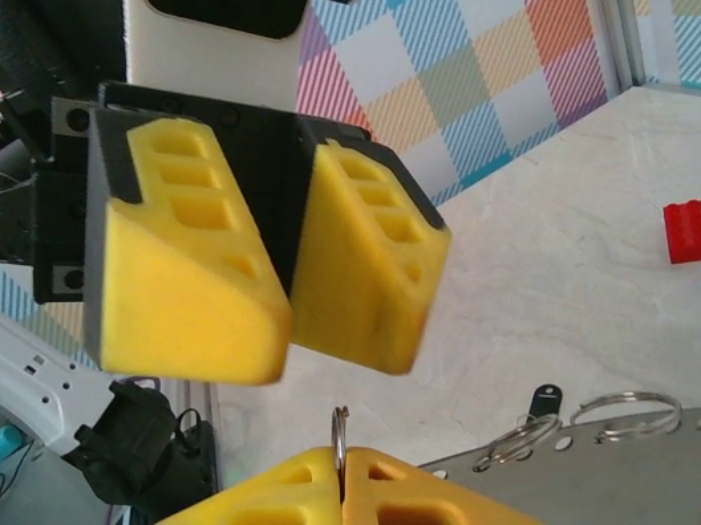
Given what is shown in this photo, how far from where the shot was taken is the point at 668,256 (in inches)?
18.98

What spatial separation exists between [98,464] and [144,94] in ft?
1.245

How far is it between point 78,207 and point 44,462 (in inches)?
28.22

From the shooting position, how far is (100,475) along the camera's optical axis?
1.350 ft

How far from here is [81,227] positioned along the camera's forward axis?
5.51 inches

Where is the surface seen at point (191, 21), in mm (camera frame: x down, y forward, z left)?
(-63, 136, 41)

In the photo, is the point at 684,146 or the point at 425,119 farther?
the point at 425,119

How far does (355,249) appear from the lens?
0.121 meters

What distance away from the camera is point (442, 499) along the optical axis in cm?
7.1

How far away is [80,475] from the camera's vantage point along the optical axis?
24.75 inches

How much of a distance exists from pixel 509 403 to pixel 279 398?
257 mm

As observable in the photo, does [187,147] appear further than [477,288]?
No

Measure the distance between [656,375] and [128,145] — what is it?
1.364 ft

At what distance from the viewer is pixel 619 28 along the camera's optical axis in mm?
754

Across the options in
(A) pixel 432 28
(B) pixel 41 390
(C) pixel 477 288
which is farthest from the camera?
(A) pixel 432 28

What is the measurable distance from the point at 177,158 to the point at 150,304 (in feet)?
0.118

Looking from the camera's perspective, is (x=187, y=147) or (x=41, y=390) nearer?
(x=187, y=147)

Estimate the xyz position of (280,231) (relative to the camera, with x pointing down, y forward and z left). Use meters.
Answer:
(-0.009, 0.158, 0.021)

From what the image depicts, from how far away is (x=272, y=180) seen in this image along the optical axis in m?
0.154

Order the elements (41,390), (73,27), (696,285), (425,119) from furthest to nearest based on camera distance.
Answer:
1. (425,119)
2. (696,285)
3. (41,390)
4. (73,27)

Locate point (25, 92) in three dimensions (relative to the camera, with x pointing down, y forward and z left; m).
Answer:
(-0.063, 0.188, 0.119)

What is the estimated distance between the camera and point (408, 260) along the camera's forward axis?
11.2 cm
